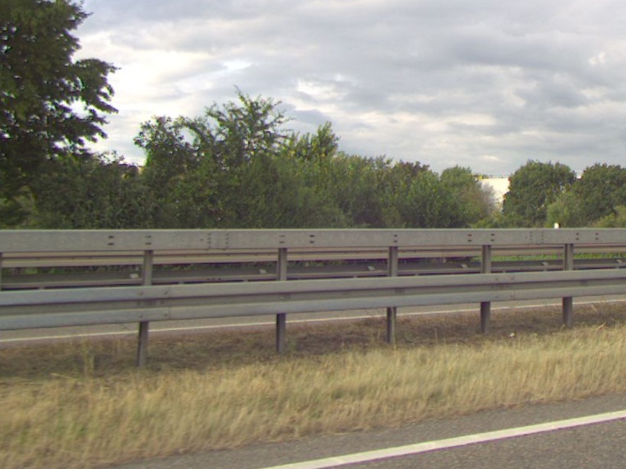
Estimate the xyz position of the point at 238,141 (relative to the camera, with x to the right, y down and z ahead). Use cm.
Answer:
(-194, -240, 2172)

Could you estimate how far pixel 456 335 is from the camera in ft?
29.7

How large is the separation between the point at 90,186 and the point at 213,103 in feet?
12.7

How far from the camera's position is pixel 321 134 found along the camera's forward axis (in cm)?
4540

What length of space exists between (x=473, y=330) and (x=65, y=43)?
523 inches

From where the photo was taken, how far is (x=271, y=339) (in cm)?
851

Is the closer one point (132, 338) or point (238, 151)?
point (132, 338)

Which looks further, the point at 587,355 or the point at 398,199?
the point at 398,199

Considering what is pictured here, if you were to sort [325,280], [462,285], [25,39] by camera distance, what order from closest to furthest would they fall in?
[325,280] < [462,285] < [25,39]

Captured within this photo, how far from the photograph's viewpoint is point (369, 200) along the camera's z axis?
3404 cm

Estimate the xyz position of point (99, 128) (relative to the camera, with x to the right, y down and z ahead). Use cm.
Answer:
(-513, -250, 2018)

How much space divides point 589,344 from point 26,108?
14.6m

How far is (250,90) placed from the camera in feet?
70.0

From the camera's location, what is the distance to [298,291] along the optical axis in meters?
8.19

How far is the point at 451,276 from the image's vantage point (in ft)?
29.1

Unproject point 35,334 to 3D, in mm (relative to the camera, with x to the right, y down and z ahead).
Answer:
(-2777, 965, 8549)

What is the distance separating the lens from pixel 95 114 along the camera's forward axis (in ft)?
66.6

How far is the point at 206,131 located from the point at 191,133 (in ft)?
1.95

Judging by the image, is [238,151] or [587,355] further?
[238,151]

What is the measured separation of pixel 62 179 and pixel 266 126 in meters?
5.65

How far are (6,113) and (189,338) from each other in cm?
1142

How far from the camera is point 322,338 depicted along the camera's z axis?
8.75 m

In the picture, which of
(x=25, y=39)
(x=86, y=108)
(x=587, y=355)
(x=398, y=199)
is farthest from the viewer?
(x=398, y=199)
